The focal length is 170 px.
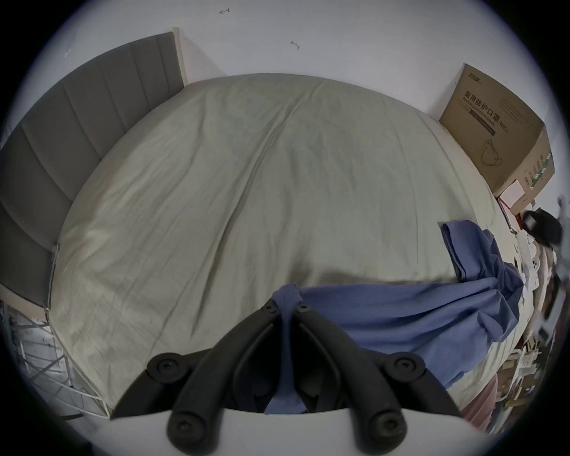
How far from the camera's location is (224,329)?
138 millimetres

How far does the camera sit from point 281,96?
15.38 inches

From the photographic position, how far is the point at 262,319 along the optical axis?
8.0cm

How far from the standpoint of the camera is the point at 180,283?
153 millimetres

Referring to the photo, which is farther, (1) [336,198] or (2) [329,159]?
(2) [329,159]

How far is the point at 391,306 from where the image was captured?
0.497ft

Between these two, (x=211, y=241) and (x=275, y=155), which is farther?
(x=275, y=155)

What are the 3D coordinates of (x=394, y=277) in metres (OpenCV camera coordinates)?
(0.129, 0.058, 0.169)

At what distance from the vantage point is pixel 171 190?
0.213 metres

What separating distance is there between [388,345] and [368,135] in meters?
0.388

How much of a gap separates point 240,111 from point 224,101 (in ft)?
0.364

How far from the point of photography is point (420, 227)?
20.3 centimetres

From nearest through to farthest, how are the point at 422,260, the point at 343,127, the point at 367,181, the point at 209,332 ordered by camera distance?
the point at 209,332, the point at 422,260, the point at 367,181, the point at 343,127

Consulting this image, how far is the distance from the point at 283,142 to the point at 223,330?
28.6 cm

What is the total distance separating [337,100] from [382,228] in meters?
0.457

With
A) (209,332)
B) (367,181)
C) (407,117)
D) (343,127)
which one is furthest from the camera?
(407,117)

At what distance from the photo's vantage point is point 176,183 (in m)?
0.220

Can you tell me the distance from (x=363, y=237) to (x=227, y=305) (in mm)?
171

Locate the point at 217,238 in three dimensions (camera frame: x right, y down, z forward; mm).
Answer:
(-77, 11, 182)

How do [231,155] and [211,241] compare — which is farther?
[231,155]

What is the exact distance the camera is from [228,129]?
289mm

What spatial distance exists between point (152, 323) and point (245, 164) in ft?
0.804

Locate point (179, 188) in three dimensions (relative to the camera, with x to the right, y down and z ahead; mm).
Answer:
(-157, -60, 214)
